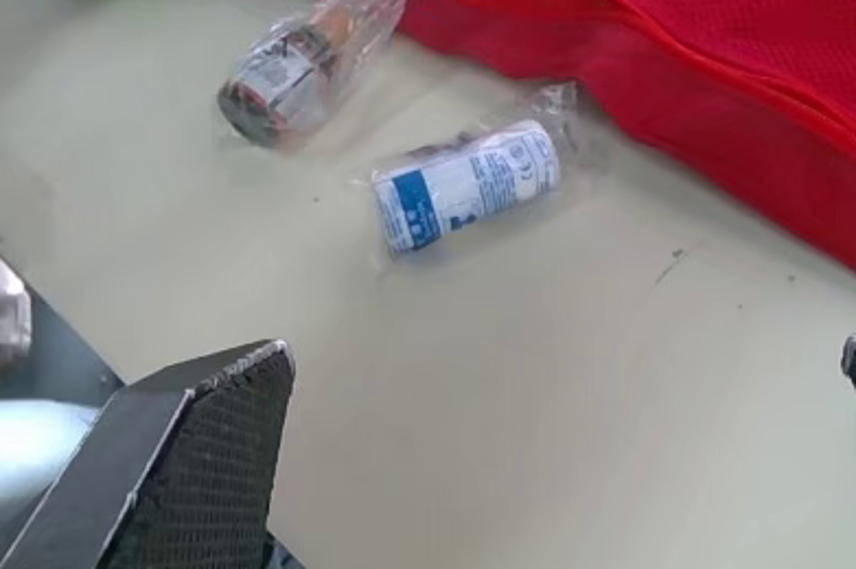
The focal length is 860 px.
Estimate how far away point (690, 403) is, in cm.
26.2
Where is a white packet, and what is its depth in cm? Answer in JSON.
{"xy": [287, 86], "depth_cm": 33.7}
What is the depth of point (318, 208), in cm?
31.2
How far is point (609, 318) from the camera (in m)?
0.28
